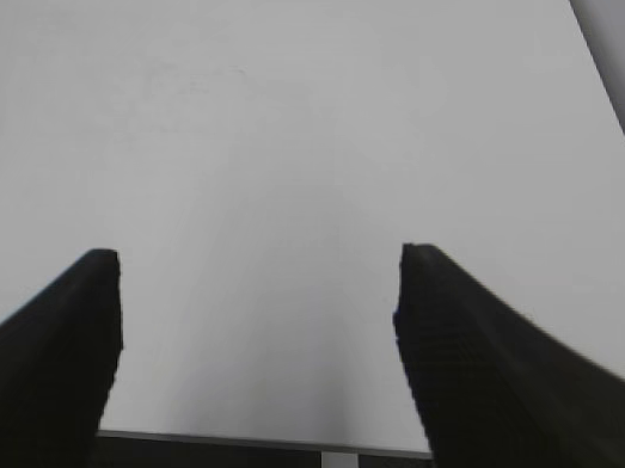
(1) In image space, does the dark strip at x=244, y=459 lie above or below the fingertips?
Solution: Below.
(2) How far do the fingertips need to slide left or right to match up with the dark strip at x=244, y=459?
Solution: 0.9cm to the left.
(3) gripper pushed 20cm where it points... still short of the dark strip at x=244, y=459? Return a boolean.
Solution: False
